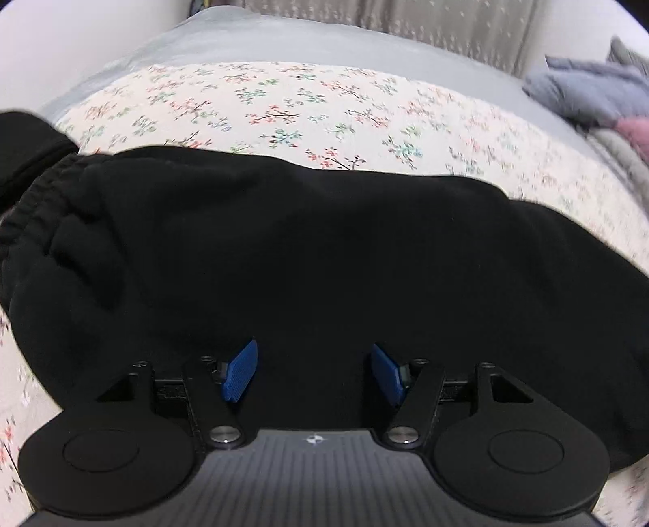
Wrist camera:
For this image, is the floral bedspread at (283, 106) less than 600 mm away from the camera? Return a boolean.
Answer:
True
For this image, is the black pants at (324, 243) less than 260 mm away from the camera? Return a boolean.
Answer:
True
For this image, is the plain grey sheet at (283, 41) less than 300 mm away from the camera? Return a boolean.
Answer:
False
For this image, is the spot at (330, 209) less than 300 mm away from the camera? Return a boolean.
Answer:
True
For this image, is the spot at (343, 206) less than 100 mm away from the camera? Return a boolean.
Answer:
False
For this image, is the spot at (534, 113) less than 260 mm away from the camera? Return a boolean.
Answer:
False
